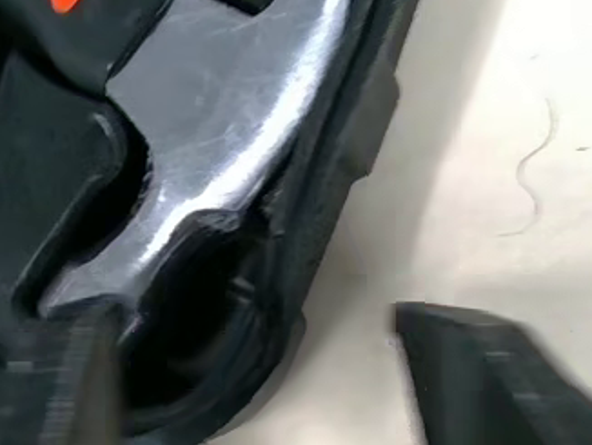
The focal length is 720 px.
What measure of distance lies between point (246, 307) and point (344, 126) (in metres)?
0.033

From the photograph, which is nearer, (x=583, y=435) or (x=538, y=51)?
(x=583, y=435)

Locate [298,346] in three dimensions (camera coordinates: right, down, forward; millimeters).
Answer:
(0, 22, 131)

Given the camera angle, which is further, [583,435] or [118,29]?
[118,29]

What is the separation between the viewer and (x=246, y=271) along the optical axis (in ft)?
0.396

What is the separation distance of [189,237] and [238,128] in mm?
19

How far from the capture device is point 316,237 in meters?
0.117

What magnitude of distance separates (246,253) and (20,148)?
0.049 meters

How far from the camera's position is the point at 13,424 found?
0.072 m

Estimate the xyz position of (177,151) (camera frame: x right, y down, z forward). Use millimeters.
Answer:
(-20, -12, 120)

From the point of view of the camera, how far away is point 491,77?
0.135 metres

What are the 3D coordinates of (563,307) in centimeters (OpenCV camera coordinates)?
(4.2, 1.4, 11.9)

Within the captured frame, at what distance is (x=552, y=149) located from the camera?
5.05 inches

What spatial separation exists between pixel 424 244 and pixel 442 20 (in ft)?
0.136

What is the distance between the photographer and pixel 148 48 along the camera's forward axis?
0.126 meters

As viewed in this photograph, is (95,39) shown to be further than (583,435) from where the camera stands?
Yes

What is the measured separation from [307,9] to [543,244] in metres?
0.053

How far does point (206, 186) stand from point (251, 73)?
19 mm

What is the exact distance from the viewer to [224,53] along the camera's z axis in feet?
0.401

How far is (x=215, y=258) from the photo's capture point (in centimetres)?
12.3

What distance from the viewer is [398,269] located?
13.0 centimetres
